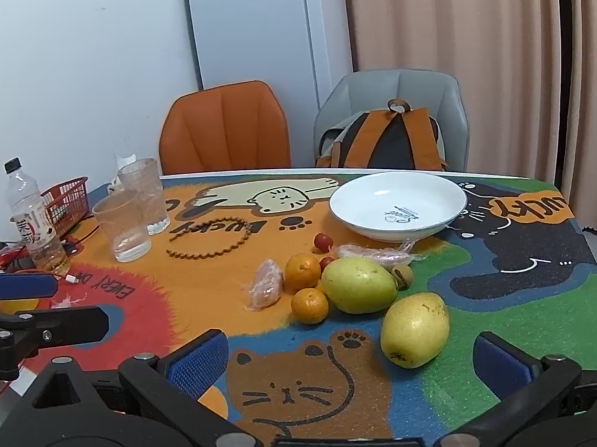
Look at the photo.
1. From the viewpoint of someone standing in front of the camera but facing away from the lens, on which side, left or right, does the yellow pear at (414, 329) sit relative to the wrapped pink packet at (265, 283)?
right
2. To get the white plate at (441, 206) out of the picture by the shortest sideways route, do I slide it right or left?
right
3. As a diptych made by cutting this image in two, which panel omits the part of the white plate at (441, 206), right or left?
left
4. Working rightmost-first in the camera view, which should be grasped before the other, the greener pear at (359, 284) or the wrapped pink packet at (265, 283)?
the greener pear
